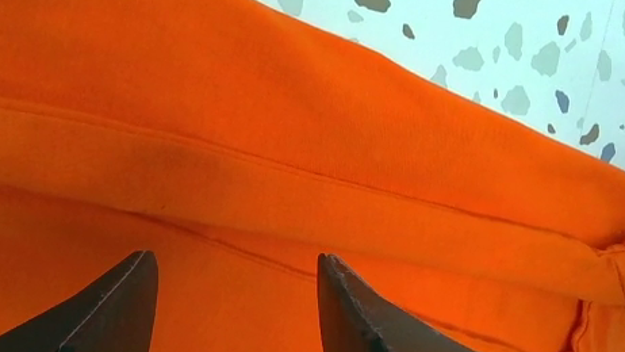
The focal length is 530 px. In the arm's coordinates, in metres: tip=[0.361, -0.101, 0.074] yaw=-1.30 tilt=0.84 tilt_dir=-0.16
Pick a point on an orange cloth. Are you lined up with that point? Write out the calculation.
Orange cloth: pixel (53, 100)
Going straight down, the gripper lands at: (176, 226)
Gap right in the image ≈ -0.042 m
Gap up in the image ≈ 0.046 m
Image right, in the arm's axes = (cos(yaw), sin(yaw)) = (cos(-1.30), sin(-1.30)) = (0.267, -0.964)
Image up, in the arm's axes = (-sin(yaw), cos(yaw)) = (0.964, 0.267)
Move = gap right · image right + gap up · image up = -0.042 · (0.267, -0.964) + 0.046 · (0.964, 0.267) = (0.033, 0.053) m
Goal = tip + move = (0.361, -0.101) + (0.033, 0.053) = (0.394, -0.048) m
Length of the move = √(0.033² + 0.053²) = 0.062 m
Lined up (within 0.02 m)? 0.062 ≥ 0.02, so no
